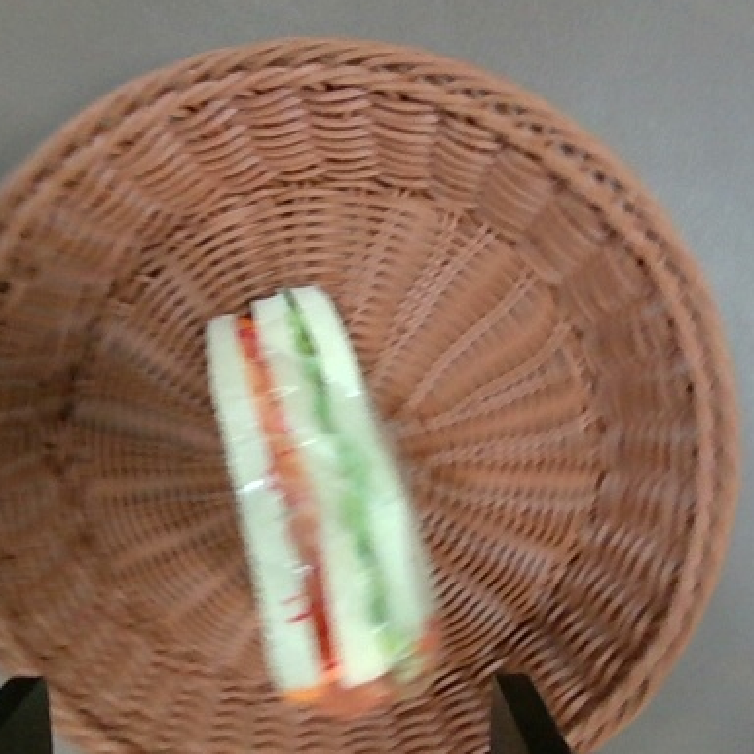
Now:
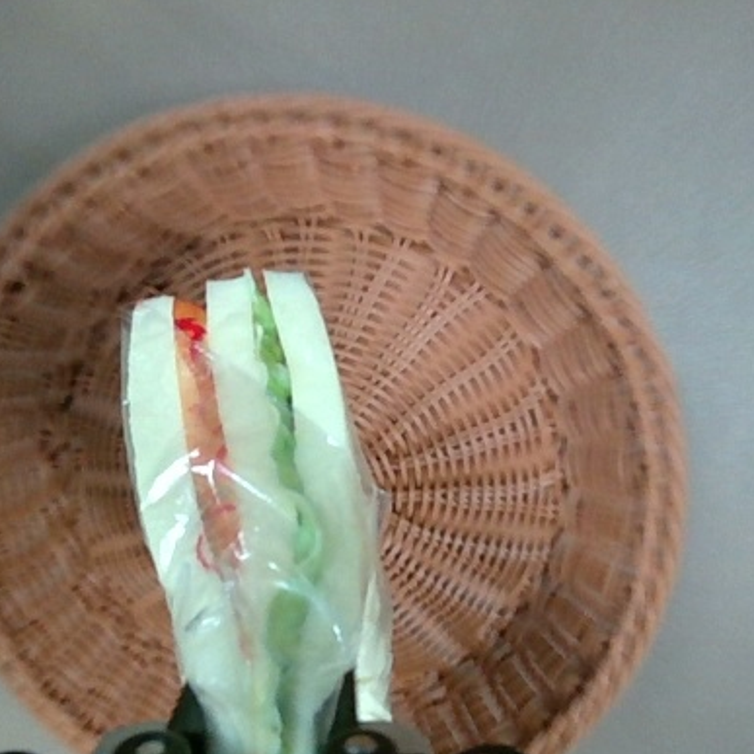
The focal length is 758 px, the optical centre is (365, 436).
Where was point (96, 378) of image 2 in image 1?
[96, 381]
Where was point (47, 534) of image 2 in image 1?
[65, 553]
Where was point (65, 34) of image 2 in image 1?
[18, 22]
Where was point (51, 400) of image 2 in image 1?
[50, 409]
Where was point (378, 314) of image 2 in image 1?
[387, 270]
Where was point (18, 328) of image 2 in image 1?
[8, 333]
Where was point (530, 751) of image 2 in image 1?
[608, 706]
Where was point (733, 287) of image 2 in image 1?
[747, 196]
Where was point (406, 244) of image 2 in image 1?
[406, 194]
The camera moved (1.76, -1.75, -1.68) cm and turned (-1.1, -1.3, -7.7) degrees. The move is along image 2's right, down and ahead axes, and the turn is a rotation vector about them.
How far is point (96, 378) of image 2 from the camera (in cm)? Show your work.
Same point in image 1: (96, 381)
Lens distortion: small
Corrected for the turn = (96, 381) rotated by (1.1, 1.3, 7.7) degrees = (125, 333)
Disparity in y = 333 − 378 = -45 px
Pixels from centre = 333 − 436 = -103 px
Depth = (focal length × move down − pixels from centre × move ahead) ÷ disparity = (758 × (-1.75) − (-103) × (-1.68)) ÷ (-45) = (-1326.5 − 173.04) ÷ (-45) = -1499.54 ÷ (-45) = 33.3 cm
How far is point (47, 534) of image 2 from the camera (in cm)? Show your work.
Same point in image 1: (65, 553)
Lens distortion: small
Corrected for the turn = (65, 553) rotated by (1.1, 1.3, 7.7) degrees = (74, 498)
Disparity in y = 498 − 534 = -36 px
Pixels from centre = 498 − 436 = 62 px
Depth = (focal length × move down − pixels from centre × move ahead) ÷ disparity = (758 × (-1.75) − 62 × (-1.68)) ÷ (-36) = (-1326.5 − (-104.16)) ÷ (-36) = -1222.34 ÷ (-36) = 34.0 cm
